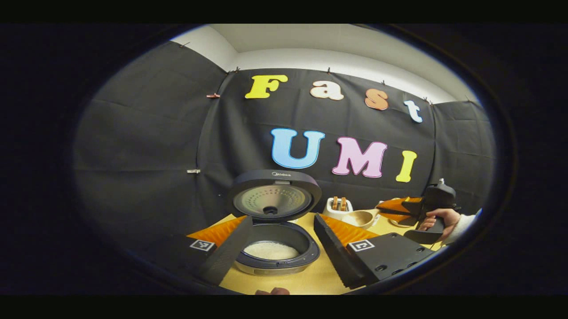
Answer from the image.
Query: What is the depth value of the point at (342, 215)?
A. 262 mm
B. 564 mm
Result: B. 564 mm
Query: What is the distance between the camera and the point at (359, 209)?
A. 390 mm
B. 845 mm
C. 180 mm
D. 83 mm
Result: B. 845 mm
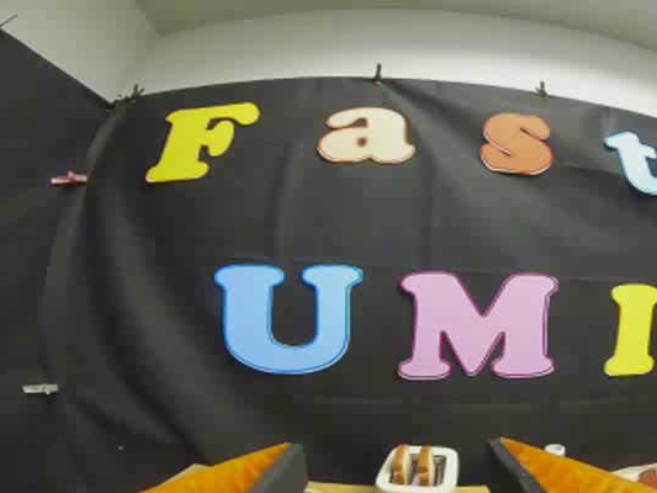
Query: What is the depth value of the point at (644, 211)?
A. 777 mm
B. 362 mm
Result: A. 777 mm
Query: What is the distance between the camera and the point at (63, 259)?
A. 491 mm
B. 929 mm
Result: B. 929 mm
